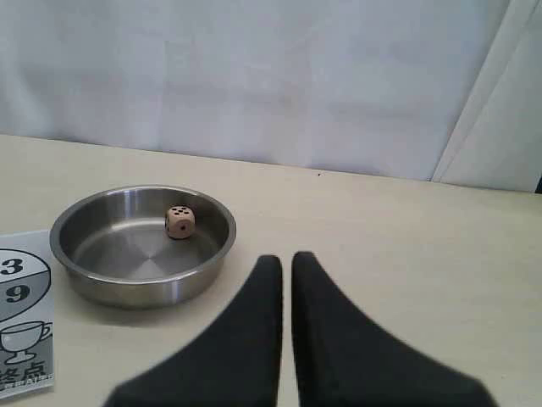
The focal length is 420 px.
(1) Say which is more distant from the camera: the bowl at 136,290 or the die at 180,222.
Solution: The die
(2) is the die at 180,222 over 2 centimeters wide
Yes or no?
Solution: Yes
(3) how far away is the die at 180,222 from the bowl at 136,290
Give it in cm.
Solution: 13.0 centimeters
